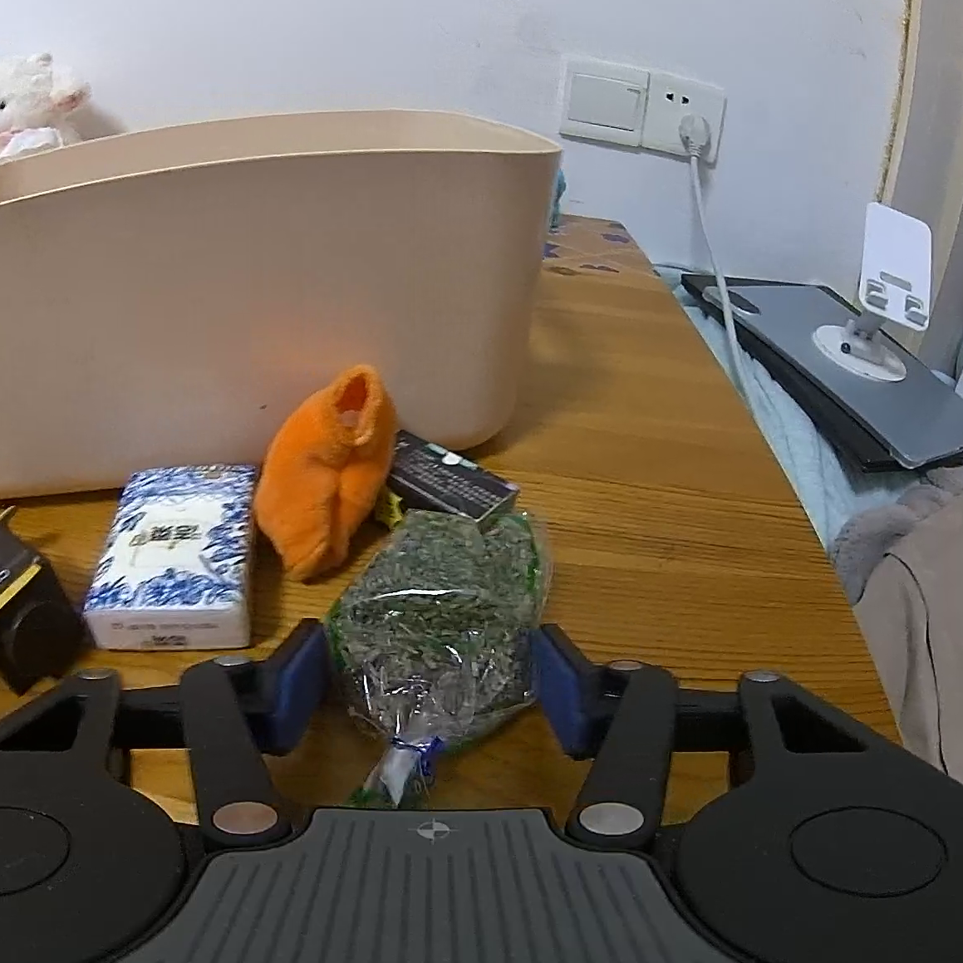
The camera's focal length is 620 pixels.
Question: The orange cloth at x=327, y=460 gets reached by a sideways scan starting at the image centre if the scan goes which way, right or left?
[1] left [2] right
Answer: 1

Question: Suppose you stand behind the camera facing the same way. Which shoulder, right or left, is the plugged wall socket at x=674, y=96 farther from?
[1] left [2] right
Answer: 1

